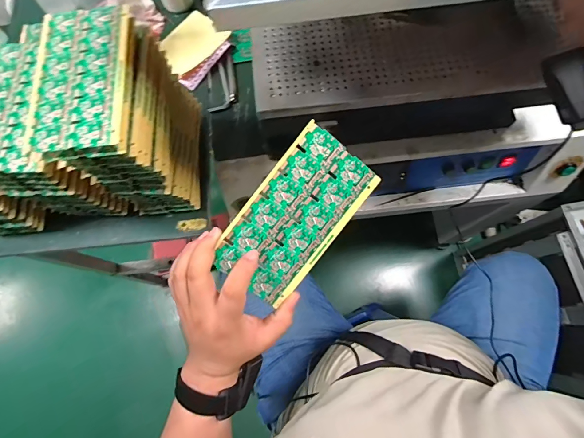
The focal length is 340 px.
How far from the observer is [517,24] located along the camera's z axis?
42.3 centimetres

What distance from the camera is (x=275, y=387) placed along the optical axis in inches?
22.46

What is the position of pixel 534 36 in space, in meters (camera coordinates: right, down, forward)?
(0.304, -0.229, 0.423)

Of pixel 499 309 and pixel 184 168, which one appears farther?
pixel 499 309

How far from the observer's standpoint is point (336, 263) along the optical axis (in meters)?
1.32

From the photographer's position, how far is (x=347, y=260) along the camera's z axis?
132.0 cm

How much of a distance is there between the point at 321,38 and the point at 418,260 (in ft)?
3.37

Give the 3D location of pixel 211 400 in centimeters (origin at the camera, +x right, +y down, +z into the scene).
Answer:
(-8.8, 19.9, 36.7)

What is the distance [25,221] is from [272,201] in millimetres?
423

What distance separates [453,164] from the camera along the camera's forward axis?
0.67 m

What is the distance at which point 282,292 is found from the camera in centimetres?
36.2

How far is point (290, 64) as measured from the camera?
1.384ft

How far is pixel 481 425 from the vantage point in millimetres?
289

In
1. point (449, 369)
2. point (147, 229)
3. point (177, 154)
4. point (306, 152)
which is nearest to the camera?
point (306, 152)

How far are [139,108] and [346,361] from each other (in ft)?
1.34

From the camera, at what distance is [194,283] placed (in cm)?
32.7

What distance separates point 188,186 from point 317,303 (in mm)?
335

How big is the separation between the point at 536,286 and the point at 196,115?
27.83 inches

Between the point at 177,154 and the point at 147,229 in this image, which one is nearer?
the point at 177,154

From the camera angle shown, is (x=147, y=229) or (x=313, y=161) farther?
(x=147, y=229)

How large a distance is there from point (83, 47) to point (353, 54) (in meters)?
0.31

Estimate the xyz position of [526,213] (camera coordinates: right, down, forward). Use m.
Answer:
(0.849, -0.018, 1.219)

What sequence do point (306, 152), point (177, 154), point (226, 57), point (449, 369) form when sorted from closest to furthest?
point (306, 152) < point (449, 369) < point (177, 154) < point (226, 57)
